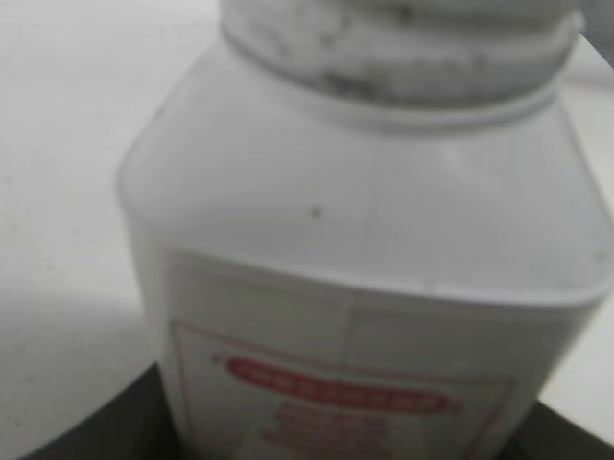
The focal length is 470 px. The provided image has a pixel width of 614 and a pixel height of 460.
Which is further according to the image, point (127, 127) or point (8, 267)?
point (127, 127)

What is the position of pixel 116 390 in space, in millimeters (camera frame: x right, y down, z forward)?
(-51, 47, 127)

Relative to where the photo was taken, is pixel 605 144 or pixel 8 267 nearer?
pixel 8 267

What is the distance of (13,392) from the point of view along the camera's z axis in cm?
12.3

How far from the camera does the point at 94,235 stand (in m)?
0.169

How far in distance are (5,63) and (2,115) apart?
5.5 centimetres

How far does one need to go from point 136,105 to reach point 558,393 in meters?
0.216

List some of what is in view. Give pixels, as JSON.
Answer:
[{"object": "bottle", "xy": [374, 241]}]

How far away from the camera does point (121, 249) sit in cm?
16.5

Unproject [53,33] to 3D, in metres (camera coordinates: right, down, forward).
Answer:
(-0.155, -0.111, 0.291)

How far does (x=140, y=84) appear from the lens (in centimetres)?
25.5

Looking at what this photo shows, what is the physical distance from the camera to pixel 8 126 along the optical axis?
0.212 meters

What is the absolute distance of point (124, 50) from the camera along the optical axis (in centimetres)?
28.5

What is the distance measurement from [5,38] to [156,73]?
0.095m

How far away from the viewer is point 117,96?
0.800 feet

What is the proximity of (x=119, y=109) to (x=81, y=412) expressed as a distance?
155 millimetres

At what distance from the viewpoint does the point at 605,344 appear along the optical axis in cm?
15.6

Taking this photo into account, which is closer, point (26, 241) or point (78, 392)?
point (78, 392)
